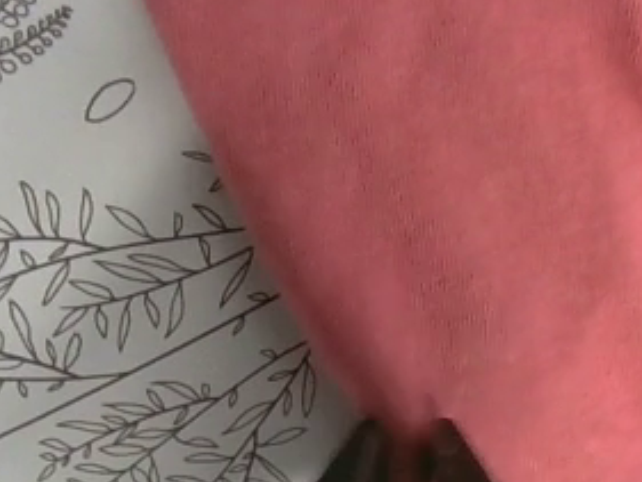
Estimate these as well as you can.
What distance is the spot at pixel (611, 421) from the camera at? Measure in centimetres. 16.2 centimetres.
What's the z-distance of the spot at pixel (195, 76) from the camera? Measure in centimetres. 13.0 centimetres.
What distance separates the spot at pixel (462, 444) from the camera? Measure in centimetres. 12.6 centimetres.
